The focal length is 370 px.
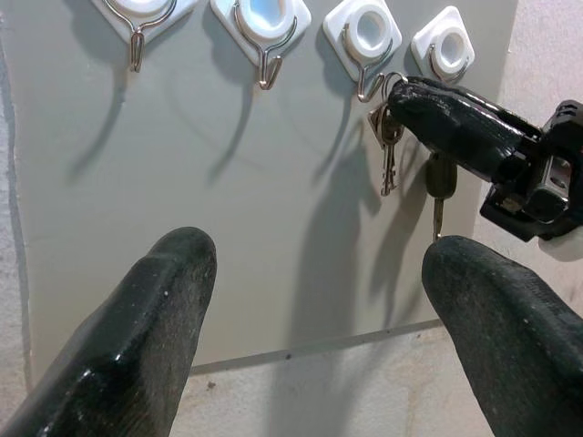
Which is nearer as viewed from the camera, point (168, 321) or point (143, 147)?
point (168, 321)

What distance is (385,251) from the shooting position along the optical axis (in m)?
0.259

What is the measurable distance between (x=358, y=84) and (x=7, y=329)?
0.223 m

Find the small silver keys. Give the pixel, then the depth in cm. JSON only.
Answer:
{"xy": [386, 145], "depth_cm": 23.5}

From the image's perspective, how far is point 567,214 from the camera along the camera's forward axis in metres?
0.159

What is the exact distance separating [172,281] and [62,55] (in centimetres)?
14.2

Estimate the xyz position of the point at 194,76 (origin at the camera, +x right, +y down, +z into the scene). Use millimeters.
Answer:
(-49, -70, 182)

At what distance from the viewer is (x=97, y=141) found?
17.0cm

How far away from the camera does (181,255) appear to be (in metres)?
0.081

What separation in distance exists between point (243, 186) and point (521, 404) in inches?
6.44

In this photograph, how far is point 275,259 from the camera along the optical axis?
8.80 inches

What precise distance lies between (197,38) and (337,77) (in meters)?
0.081

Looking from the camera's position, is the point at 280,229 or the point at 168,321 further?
the point at 280,229

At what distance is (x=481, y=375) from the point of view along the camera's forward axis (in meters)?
0.078

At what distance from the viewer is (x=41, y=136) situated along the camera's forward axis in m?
0.161

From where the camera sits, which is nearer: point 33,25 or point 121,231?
point 33,25

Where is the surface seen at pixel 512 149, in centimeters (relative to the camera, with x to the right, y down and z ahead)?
(9.8, -3.1, 16.6)

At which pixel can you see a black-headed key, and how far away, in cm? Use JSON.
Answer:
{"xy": [439, 182], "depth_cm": 24.0}

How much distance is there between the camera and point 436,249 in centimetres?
9.8
